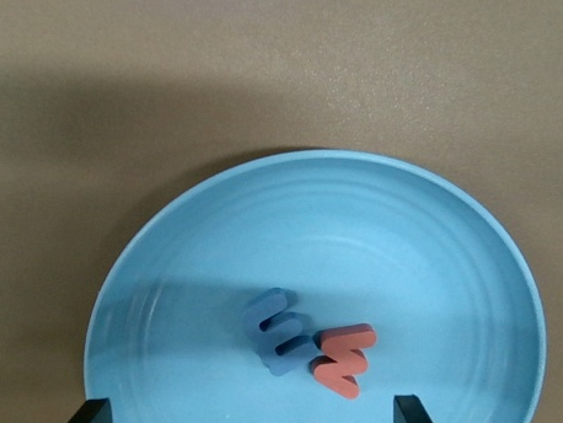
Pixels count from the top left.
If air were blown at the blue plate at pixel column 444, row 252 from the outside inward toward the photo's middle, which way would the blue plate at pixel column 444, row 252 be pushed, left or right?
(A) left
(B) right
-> (A) left
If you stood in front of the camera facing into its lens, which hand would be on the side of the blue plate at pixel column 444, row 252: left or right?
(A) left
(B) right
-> (A) left
